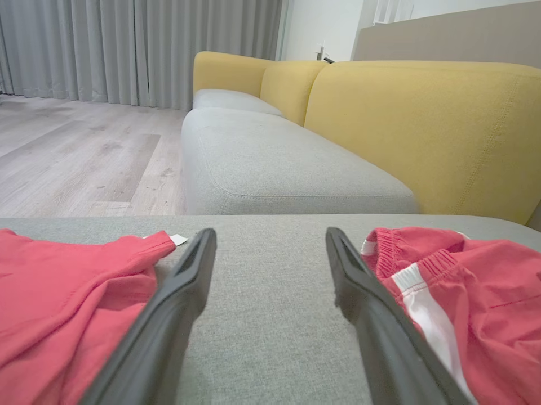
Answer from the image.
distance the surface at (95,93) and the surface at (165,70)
81 cm
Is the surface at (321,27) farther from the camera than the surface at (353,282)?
yep
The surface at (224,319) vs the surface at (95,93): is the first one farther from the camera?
nope
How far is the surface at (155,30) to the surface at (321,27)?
188 cm
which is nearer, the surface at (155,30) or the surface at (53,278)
the surface at (53,278)
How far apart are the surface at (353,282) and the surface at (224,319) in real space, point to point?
15 cm
